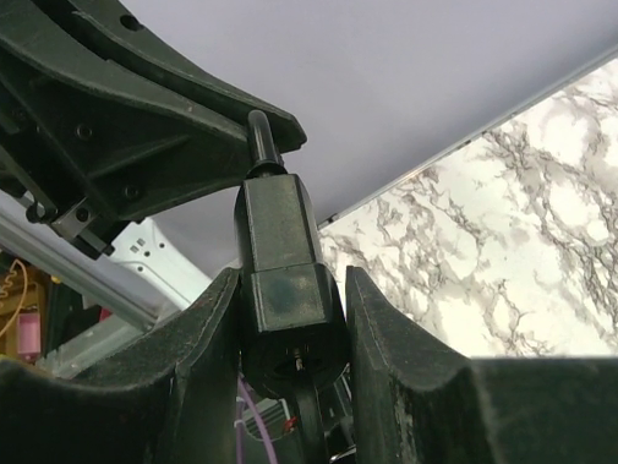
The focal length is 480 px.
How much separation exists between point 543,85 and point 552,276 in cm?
38.9

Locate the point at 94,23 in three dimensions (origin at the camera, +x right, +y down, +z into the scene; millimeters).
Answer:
(-78, -76, 173)

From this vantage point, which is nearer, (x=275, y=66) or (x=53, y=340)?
(x=275, y=66)

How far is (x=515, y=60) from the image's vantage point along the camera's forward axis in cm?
75.7

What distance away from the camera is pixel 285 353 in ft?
0.389

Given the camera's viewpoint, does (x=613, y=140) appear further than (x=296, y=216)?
Yes

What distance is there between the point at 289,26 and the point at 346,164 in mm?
256

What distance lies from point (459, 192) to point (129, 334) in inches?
24.83

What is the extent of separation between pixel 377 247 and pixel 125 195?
1.884 ft

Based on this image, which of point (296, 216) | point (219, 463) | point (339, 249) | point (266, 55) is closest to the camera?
point (219, 463)

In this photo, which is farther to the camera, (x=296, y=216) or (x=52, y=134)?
(x=52, y=134)

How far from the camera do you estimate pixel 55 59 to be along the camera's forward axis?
16.1cm

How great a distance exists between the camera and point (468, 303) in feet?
2.044

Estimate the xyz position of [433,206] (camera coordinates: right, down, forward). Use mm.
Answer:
(192, -40, 736)

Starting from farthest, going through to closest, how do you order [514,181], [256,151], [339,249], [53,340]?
[53,340]
[339,249]
[514,181]
[256,151]

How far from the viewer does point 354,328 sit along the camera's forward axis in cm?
11.8

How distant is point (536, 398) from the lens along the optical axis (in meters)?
0.032

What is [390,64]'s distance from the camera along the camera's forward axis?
2.288 ft

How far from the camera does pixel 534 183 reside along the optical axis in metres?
0.677

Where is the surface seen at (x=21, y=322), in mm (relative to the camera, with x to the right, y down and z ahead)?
(-1187, 373, 2002)

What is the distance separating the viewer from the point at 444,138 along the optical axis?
821 mm

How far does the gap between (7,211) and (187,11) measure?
1.205 feet

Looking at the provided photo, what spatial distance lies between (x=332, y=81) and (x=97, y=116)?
548 millimetres
